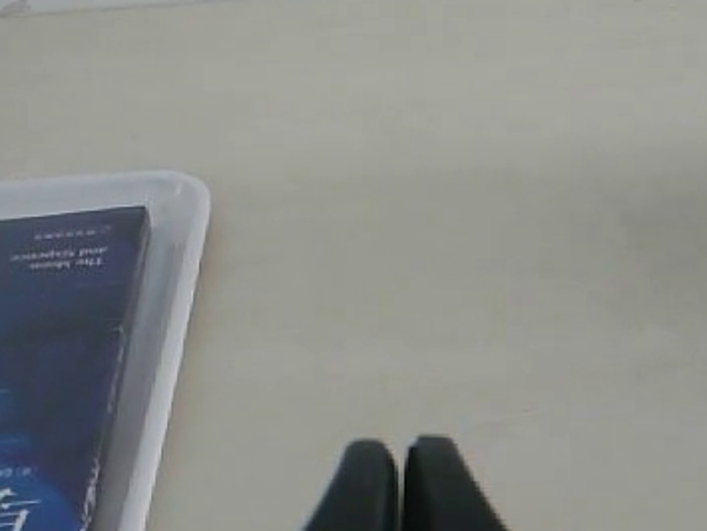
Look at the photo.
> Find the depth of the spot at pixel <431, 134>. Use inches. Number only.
19.6
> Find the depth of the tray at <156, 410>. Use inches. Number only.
14.1
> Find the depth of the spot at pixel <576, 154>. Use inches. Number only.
18.4
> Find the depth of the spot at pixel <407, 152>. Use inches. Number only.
19.1
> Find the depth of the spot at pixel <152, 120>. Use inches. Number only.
21.1
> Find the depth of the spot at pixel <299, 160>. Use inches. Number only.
19.3
